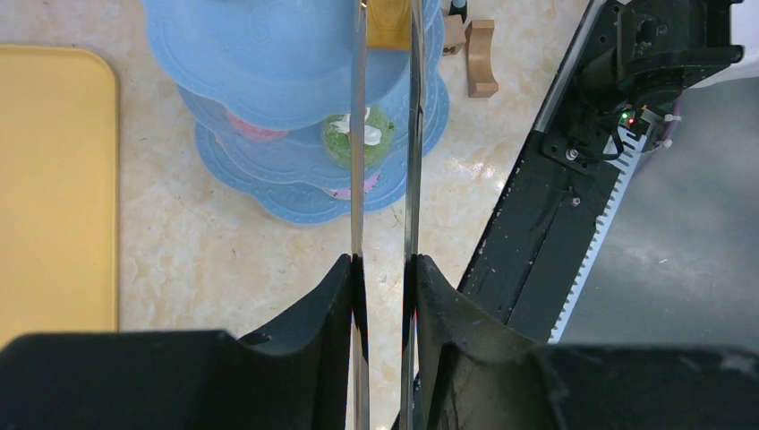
<question>Compared with the green cake at pixel (336, 139), is the yellow tray at pixel (59, 89) on the right or the left in the picture?</question>
<answer>Left</answer>
<question>Will moving the gripper forward by 200 mm overshoot the green cake at pixel (336, 139) at the fingertips?</question>
<answer>Yes</answer>
